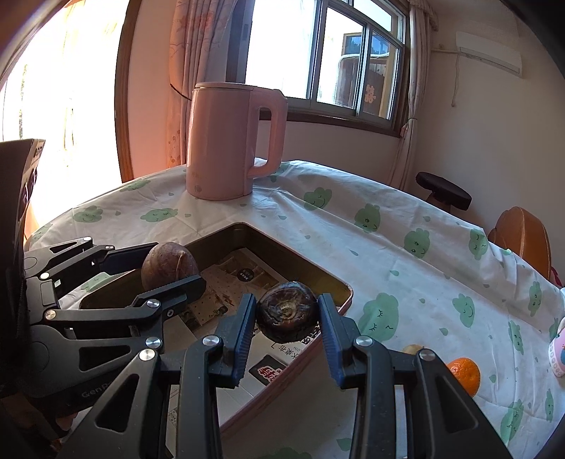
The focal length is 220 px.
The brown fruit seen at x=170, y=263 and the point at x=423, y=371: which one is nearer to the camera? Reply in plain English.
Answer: The point at x=423, y=371 is nearer.
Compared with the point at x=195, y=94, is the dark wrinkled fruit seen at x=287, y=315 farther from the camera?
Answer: No
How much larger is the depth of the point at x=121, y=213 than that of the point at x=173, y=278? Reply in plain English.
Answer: That's about 168 mm.
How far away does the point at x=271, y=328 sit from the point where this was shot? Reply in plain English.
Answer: 105 mm, roughly.
